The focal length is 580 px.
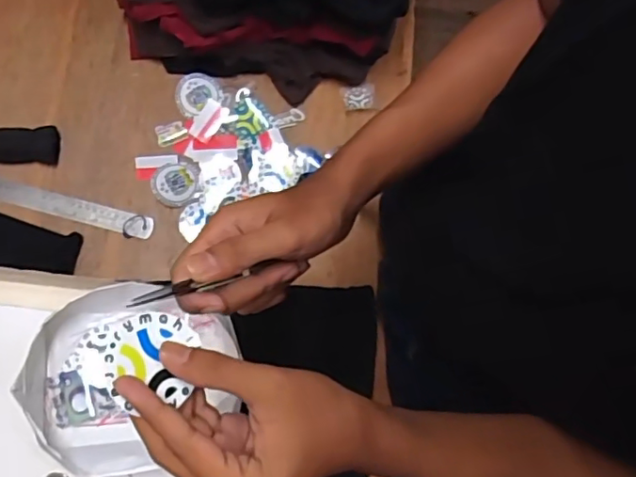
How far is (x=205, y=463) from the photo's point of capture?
0.30 metres

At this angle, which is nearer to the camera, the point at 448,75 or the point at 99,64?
the point at 448,75

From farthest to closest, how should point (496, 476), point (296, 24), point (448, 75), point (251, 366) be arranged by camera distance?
point (296, 24), point (448, 75), point (496, 476), point (251, 366)

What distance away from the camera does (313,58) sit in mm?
759

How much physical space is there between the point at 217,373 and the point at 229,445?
51 mm

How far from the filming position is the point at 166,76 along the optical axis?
0.78m

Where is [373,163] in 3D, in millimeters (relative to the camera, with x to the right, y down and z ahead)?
(38, -54, 407)

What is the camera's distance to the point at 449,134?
0.45 m

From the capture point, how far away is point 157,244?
742 millimetres

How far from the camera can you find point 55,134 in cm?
72.9

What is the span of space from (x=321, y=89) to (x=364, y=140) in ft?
1.32

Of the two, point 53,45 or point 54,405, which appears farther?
point 53,45

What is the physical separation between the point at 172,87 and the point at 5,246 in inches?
11.95

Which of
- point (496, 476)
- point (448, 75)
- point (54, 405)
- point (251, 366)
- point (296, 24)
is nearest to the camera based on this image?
point (251, 366)

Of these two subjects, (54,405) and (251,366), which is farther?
(54,405)

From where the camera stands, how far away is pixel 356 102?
791mm

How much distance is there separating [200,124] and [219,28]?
12.7 cm

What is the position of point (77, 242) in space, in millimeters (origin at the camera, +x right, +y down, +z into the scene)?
(-311, 4, 722)

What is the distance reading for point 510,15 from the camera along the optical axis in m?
0.45

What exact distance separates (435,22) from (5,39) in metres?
1.29

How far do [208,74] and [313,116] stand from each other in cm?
15.6

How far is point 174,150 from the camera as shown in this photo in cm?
76.0

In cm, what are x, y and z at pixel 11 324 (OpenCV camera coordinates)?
(-30.2, 8.4, 55.0)
